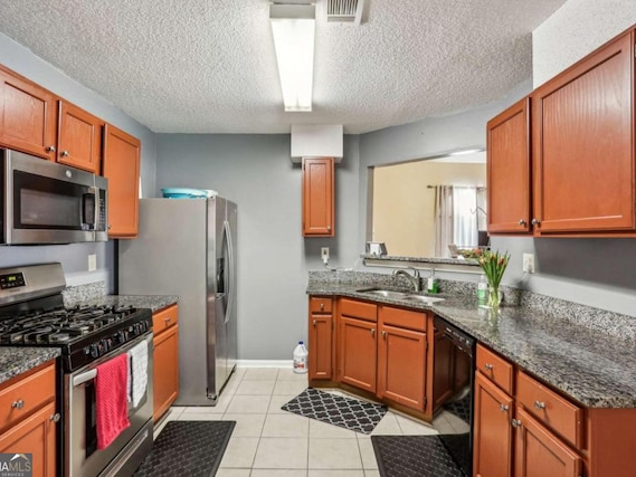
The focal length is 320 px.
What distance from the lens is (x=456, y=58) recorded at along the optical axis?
1.99 metres

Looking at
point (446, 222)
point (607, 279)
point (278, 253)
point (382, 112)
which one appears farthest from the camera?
point (446, 222)

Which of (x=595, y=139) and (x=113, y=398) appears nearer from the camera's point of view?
(x=595, y=139)

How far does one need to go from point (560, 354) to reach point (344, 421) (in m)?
1.65

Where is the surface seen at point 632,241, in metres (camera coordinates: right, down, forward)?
(1.39, 0.02, 1.43)

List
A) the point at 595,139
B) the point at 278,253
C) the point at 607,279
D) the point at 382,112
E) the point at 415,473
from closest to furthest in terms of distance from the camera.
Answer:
the point at 595,139, the point at 607,279, the point at 415,473, the point at 382,112, the point at 278,253

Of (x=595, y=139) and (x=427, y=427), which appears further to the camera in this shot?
(x=427, y=427)

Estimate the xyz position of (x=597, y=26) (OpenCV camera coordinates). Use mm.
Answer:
(1212, -921, 1407)

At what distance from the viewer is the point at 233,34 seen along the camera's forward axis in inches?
69.2

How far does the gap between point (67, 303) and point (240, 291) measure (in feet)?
4.96

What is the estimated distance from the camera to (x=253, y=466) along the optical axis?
6.44 ft

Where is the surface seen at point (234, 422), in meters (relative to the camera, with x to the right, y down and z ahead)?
(-0.62, 1.37, 2.42)

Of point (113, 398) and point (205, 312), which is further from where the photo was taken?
point (205, 312)

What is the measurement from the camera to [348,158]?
3.49 meters

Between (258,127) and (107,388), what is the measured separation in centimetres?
252

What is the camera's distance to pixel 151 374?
2078mm

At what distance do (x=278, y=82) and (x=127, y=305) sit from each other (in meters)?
1.91

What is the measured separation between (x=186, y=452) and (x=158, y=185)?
2.56m

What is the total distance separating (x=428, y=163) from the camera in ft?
15.9

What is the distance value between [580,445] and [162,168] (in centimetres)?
377

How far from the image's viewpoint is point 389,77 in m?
2.22

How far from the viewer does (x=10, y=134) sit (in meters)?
1.50

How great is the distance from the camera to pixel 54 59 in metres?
2.04
